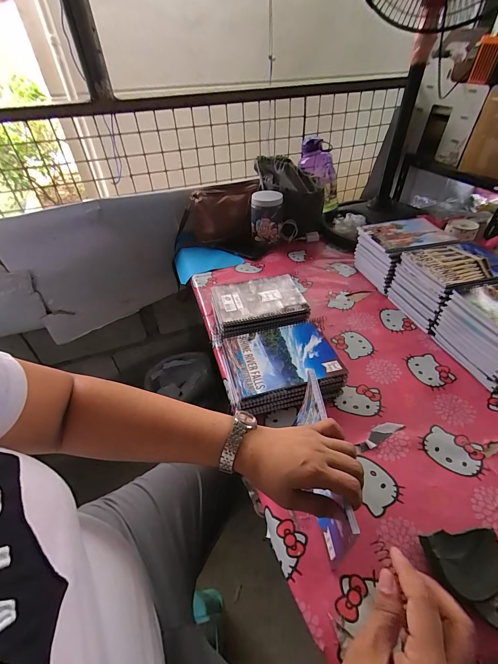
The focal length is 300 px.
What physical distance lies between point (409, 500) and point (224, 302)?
0.49m

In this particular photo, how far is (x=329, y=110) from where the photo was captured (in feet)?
3.43

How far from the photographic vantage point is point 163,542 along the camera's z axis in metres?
0.43

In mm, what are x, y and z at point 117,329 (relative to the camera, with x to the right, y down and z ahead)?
(-496, -9, 1134)

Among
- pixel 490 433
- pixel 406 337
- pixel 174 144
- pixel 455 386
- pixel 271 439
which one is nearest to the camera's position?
pixel 271 439

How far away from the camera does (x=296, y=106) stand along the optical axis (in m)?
0.99

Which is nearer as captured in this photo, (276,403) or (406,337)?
(276,403)

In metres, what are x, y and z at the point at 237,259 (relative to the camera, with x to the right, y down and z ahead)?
(-0.038, -0.229, 0.950)

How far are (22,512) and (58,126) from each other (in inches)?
38.33

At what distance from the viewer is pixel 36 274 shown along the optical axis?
3.125 ft

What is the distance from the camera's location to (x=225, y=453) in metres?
0.32

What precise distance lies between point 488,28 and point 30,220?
1467mm

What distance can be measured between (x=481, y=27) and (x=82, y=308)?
1.54 metres

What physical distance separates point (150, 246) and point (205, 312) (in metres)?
0.41

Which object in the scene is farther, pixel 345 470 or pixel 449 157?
pixel 449 157

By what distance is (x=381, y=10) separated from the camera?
69.1cm

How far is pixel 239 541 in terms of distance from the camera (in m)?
1.03

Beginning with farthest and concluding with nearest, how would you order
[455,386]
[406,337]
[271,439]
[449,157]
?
[449,157] > [406,337] > [455,386] > [271,439]

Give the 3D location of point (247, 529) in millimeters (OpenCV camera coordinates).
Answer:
(-5, 690, 1049)

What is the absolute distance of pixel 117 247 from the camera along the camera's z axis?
38.70 inches

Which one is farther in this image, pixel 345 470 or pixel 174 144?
pixel 174 144

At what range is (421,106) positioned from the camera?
109.2cm

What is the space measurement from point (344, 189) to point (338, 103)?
0.986ft
